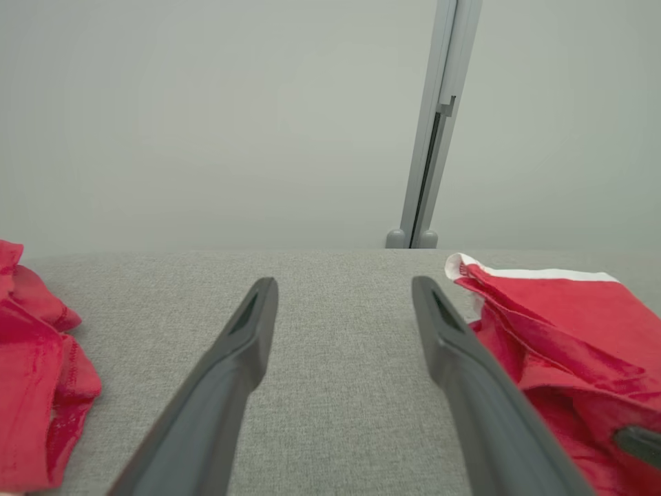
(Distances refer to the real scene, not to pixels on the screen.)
**Question:** What distance separates point (45, 54) from point (59, 207)?
**Answer:** About 10.1 in, straight-line.

**Question:** Estimate the true distance between point (171, 371) and point (327, 204).
**Answer:** Roughly 19.9 in.

**Question:** Tell me how far it is between point (458, 295) and point (443, 218).
**Answer:** Roughly 17.7 in.

**Question:** How much farther from the camera is point (327, 204) than point (422, 50)?
**Answer:** It's 4.7 in farther away.

